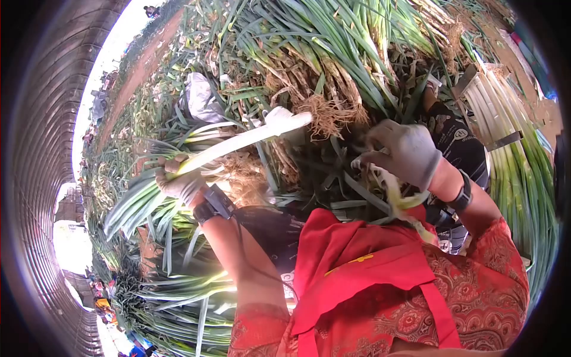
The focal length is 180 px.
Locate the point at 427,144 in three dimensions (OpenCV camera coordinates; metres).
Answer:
(0.202, -0.046, 0.209)

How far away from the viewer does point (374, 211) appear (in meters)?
0.528

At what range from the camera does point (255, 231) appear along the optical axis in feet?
1.300

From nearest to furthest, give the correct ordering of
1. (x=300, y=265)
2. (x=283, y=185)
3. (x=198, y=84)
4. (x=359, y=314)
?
1. (x=359, y=314)
2. (x=300, y=265)
3. (x=283, y=185)
4. (x=198, y=84)

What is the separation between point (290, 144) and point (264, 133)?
0.369 m

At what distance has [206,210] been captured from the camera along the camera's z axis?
1.102ft

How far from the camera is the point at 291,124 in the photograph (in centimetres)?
34.2

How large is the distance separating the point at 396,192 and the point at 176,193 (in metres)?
0.478

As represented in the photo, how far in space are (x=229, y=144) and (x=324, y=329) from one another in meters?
0.359

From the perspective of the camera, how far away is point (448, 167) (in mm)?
198

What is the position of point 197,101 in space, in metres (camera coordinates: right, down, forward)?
(-0.581, -0.468, 0.974)

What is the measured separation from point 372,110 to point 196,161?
1.958 ft

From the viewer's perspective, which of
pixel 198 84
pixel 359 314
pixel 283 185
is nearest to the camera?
pixel 359 314

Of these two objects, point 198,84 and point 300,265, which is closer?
point 300,265

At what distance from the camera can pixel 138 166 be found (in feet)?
4.754

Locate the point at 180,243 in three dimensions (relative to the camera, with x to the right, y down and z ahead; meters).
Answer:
(-0.587, 0.362, 0.806)

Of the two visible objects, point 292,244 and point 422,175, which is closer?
point 422,175

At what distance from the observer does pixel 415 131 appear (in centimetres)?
21.4

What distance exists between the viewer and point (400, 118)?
53.8cm

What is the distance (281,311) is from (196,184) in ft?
0.974

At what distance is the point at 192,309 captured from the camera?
594 millimetres

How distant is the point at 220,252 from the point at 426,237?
463 mm

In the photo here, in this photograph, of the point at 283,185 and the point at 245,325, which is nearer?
the point at 245,325
